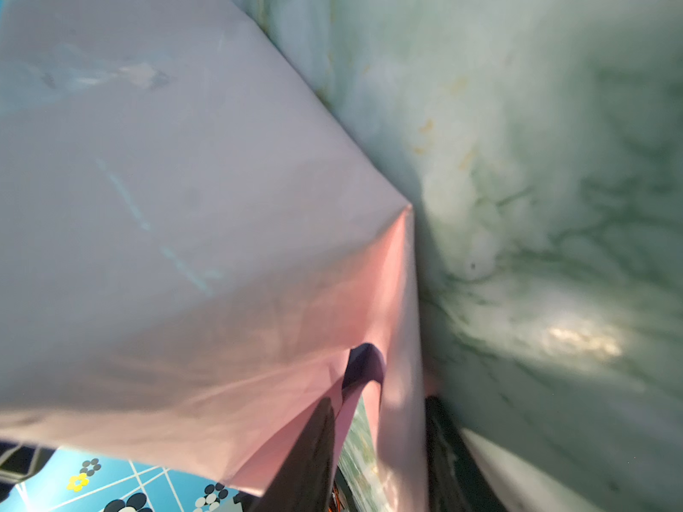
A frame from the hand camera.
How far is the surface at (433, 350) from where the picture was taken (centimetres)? 8.3 centimetres
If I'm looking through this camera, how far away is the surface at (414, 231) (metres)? 0.072 metres
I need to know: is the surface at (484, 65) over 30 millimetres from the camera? yes
